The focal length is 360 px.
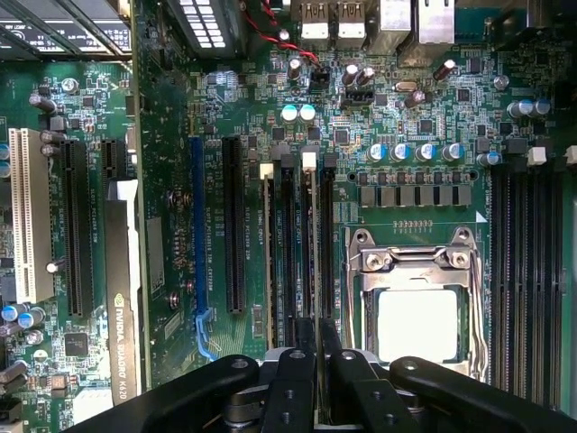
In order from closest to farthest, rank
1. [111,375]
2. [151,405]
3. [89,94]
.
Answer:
[151,405], [111,375], [89,94]

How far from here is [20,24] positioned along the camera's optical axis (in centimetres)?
18.4

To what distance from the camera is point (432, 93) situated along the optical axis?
0.621ft

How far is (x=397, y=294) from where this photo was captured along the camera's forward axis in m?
0.19

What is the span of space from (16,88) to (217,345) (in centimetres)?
17.0

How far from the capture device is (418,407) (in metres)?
0.09

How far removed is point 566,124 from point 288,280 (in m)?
0.17

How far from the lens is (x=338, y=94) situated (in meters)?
0.19

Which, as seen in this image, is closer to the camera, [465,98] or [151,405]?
[151,405]

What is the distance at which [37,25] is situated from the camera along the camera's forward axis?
15.0cm

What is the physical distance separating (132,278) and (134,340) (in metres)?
0.02

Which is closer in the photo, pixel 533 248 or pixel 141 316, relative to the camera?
pixel 141 316

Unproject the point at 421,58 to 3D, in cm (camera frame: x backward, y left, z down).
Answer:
(-17.7, -6.7, -8.2)

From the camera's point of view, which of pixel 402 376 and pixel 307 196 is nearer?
pixel 402 376

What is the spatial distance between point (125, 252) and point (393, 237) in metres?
0.13

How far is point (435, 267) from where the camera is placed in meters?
0.19

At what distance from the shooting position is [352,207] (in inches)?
7.47

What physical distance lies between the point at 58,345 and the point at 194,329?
0.08 meters

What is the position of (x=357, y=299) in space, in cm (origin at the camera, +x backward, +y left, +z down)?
(-18.9, -3.7, 4.2)

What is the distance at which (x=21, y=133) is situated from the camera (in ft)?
0.56

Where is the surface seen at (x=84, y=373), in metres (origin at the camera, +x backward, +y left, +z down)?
(-0.189, 0.110, 0.082)

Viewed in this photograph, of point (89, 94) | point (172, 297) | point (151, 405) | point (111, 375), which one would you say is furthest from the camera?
point (89, 94)

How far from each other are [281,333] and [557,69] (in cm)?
20.7
